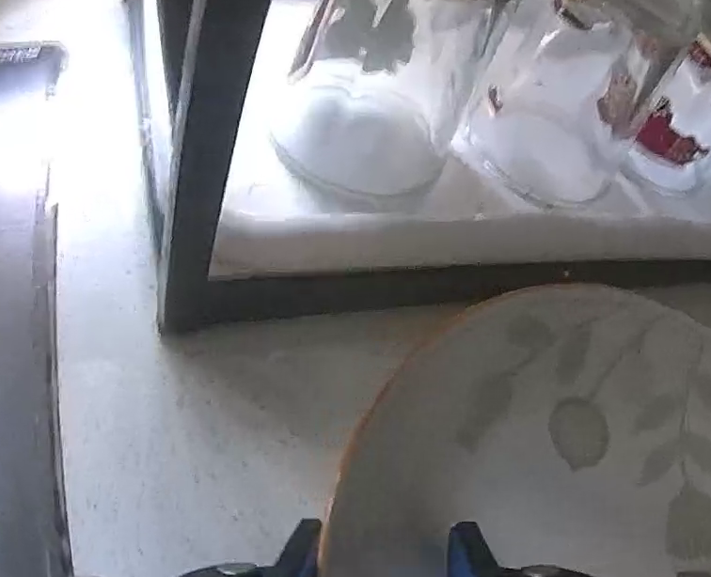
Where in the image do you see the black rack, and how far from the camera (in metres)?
(194,162), 0.130 metres

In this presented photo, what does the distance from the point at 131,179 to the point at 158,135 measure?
2.0 centimetres

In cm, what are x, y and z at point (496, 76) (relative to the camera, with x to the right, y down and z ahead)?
(5.0, -7.8, 24.6)

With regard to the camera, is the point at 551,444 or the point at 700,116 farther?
the point at 700,116

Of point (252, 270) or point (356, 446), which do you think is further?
point (252, 270)

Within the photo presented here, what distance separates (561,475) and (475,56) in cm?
12.8

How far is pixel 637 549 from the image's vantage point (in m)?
0.187

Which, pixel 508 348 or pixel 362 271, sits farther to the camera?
pixel 362 271

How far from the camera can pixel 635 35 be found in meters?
0.222

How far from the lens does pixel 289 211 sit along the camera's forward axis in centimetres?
19.8

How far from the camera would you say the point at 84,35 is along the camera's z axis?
9.47 inches

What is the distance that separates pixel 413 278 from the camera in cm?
20.9

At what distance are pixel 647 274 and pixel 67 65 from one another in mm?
225

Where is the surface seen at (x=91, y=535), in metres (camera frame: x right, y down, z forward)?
(-0.064, 0.057, 0.154)

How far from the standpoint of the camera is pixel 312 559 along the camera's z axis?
0.396ft

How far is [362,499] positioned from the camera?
0.475ft

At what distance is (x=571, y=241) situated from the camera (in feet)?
0.746

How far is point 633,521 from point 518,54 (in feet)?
0.524
